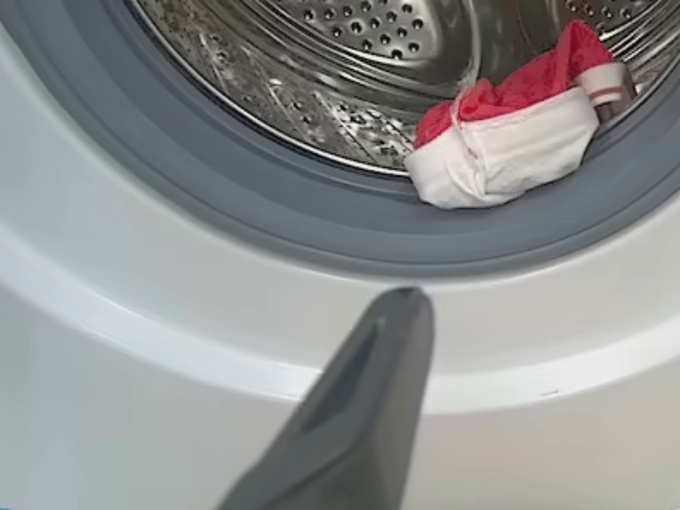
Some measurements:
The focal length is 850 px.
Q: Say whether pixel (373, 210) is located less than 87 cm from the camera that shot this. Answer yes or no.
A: Yes.
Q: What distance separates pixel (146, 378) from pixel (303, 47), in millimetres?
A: 352 mm.
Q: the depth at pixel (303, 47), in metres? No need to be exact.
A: 0.73 m.
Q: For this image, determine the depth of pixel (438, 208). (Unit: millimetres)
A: 442 mm.
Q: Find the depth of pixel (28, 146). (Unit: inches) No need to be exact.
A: 16 in.
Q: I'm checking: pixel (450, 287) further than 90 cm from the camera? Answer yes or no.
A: No.
